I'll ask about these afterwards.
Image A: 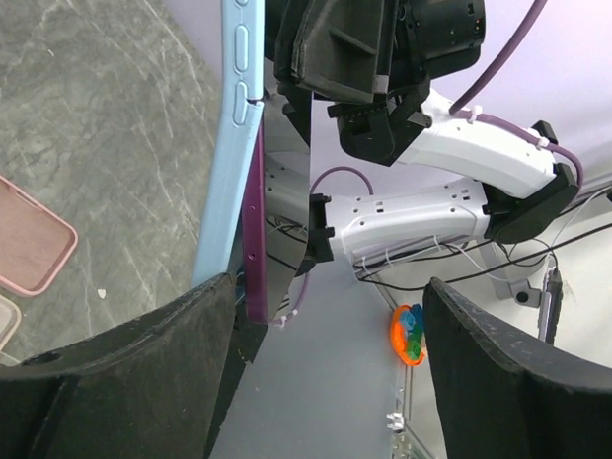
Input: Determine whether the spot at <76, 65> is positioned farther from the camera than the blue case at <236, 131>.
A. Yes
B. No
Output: A
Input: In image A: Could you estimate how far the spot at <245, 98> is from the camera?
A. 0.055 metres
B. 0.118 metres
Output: B
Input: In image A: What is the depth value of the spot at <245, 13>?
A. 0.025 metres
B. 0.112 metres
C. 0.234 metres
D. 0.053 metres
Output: B
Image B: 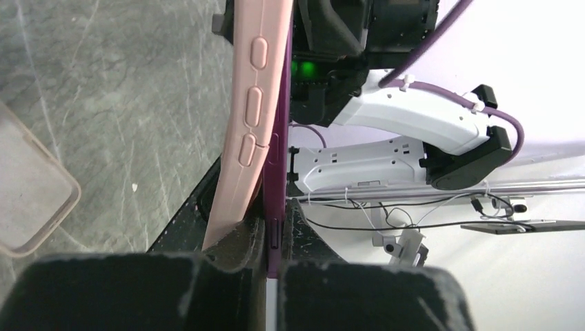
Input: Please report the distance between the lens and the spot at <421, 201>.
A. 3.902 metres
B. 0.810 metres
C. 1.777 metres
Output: B
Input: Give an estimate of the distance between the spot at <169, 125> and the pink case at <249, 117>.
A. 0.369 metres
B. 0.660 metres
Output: A
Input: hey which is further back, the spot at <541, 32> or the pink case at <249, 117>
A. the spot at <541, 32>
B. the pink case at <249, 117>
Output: A
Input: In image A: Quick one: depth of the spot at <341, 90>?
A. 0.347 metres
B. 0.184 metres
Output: B
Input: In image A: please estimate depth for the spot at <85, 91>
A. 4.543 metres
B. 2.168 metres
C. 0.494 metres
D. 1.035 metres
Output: C
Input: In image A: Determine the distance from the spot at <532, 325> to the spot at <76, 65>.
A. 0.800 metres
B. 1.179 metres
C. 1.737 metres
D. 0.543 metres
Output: B
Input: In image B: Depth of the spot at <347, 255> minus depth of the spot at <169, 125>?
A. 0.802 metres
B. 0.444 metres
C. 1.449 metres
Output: A
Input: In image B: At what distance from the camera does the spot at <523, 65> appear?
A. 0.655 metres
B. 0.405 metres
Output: A
